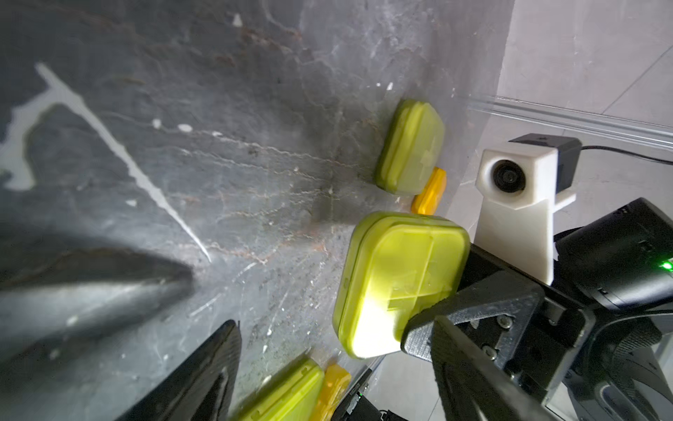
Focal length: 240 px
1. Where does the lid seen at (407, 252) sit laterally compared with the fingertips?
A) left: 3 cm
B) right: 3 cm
B
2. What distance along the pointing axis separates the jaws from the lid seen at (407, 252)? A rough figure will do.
3 cm.
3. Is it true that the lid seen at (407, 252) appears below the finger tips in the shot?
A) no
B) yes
A
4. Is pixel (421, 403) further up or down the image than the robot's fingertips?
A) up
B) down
B
